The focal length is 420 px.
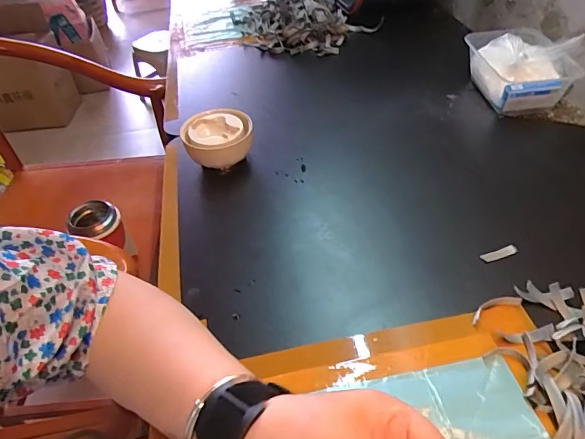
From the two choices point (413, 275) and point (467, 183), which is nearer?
point (413, 275)

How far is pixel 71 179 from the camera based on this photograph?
3.602 feet

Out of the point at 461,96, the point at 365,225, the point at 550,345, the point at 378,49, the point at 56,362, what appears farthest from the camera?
the point at 378,49

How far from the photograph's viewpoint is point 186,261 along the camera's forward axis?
0.45 metres

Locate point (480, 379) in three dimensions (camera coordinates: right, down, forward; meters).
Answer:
(0.150, 0.128, 0.335)

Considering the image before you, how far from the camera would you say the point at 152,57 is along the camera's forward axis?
7.015 feet

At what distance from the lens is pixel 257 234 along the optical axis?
18.44 inches

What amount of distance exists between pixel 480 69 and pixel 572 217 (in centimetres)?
31.2

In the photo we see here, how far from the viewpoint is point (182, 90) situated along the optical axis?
0.76m

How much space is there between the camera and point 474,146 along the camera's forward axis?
56.2 centimetres

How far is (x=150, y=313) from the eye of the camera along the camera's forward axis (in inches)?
12.49

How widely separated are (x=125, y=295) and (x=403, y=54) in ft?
2.21

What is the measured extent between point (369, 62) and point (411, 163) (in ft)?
1.07

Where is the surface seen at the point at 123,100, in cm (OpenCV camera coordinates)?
(-84.6, -59.8, 210.4)

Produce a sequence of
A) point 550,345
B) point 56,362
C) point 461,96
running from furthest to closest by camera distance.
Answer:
point 461,96 → point 550,345 → point 56,362

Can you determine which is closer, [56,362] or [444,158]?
[56,362]

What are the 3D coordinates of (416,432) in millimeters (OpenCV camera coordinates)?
(66, 113, 223)

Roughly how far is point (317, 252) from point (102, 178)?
860mm

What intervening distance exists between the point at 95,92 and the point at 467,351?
7.602ft

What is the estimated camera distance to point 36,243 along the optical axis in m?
0.33

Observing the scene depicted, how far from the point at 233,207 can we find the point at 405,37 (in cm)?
55.1

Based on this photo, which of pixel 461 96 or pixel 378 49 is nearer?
pixel 461 96

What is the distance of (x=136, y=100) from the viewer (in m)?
2.09
